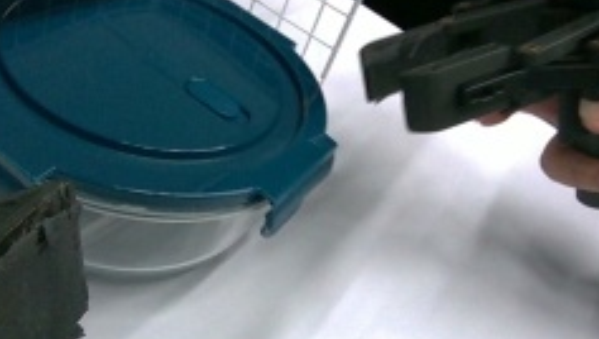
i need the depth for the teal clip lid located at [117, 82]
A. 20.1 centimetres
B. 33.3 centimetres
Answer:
A.
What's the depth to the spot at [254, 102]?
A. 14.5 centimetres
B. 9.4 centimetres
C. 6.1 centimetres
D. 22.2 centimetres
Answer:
D.
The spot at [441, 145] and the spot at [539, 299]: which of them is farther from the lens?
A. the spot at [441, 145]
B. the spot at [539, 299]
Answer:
A.
